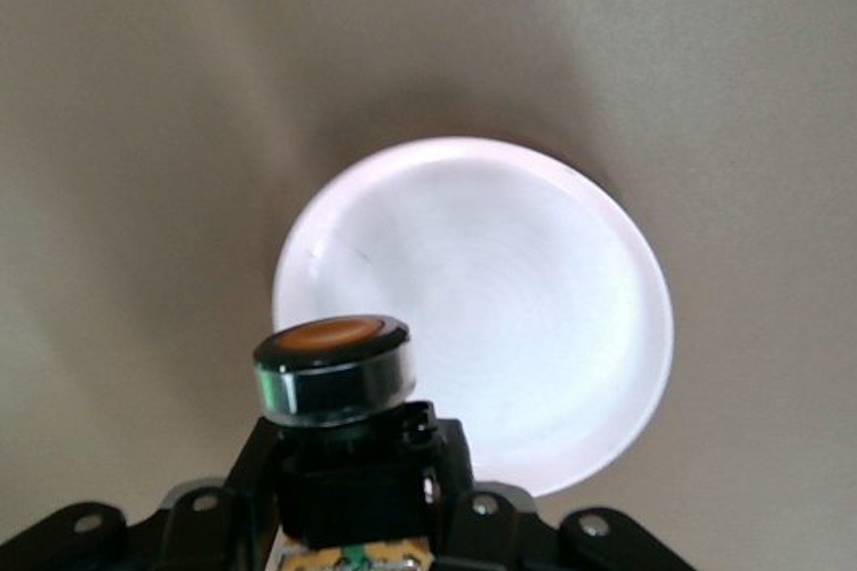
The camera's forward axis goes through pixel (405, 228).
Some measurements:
position of the orange switch wrt camera, x right, y up, z backward, units meters? -> (-0.014, -0.031, -0.128)
